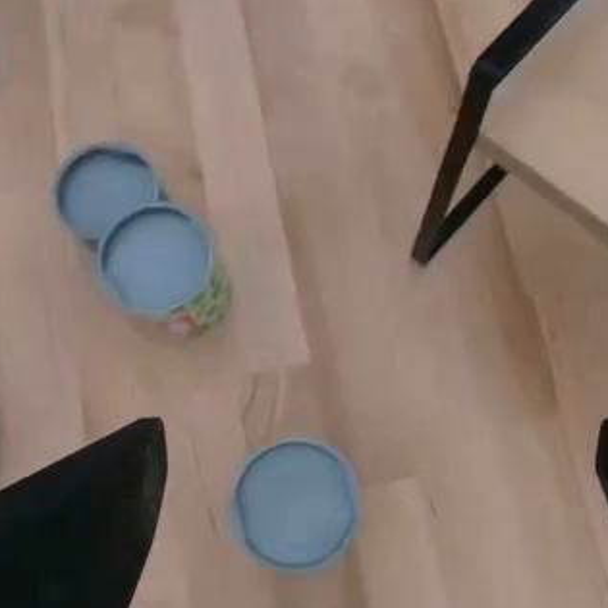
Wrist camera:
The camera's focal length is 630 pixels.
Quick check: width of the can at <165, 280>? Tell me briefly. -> The real-world width of the can at <165, 280> is close to 0.06 m.
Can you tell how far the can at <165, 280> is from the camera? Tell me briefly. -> In camera coordinates, the can at <165, 280> has a depth of 0.34 m.
